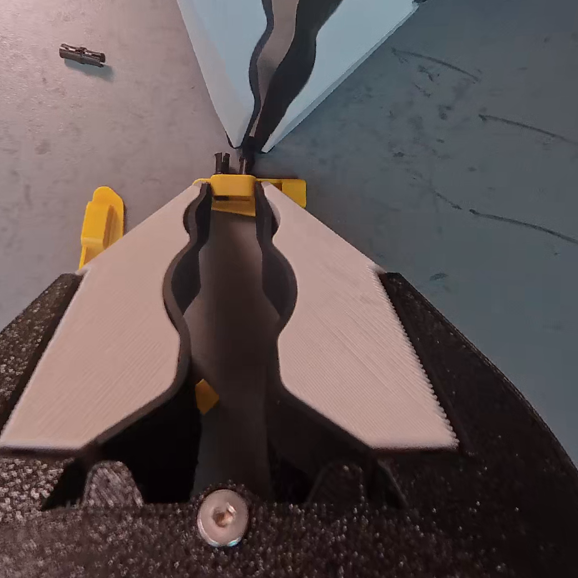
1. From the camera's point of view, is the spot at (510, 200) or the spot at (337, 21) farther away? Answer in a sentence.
Between the spot at (337, 21) and the spot at (510, 200), the one lying at greater depth is the spot at (510, 200).
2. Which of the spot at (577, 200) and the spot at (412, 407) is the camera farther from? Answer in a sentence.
Checking the spot at (577, 200) against the spot at (412, 407), the farther from the camera turns out to be the spot at (577, 200).
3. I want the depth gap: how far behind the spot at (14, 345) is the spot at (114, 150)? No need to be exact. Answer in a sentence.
The front-to-back separation from the spot at (14, 345) back to the spot at (114, 150) is 3 inches.
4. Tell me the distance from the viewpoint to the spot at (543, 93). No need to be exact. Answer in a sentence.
In this image, the depth of the spot at (543, 93) is roughly 7 inches.
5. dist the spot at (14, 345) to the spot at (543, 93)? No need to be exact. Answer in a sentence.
The straight-line distance between the spot at (14, 345) and the spot at (543, 93) is 8 inches.
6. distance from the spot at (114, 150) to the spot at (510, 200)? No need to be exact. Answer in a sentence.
The distance of the spot at (114, 150) from the spot at (510, 200) is about 6 inches.
